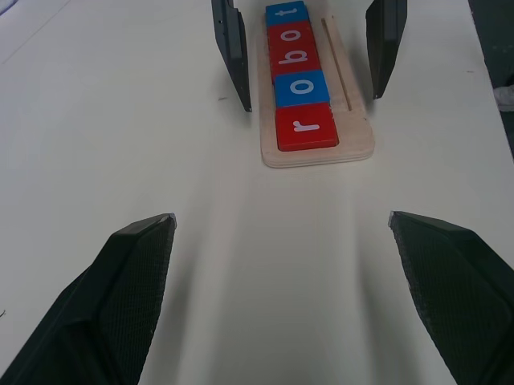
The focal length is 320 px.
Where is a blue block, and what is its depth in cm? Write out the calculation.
Position in the image: (299, 88)
Opposite edges: (275, 91), (326, 85)
Size in pixels = sqrt((326 - 275)**2 + (91 - 85)**2) = 51 px
Physical size ~ 3.2 cm
Distance from the camera = focal length * physical size / size in pixels = 320 * 3.2 / 51 = 20.1 cm
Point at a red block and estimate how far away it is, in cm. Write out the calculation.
Position in the image: (306, 127)
Opposite edges: (276, 130), (334, 124)
Size in pixels = sqrt((334 - 276)**2 + (130 - 124)**2) = 58 px
Physical size ~ 3.4 cm
Distance from the camera = focal length * physical size / size in pixels = 320 * 3.4 / 58 = 18.8 cm
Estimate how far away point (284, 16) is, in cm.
24.8
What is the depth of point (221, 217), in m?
0.17
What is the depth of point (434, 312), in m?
0.08
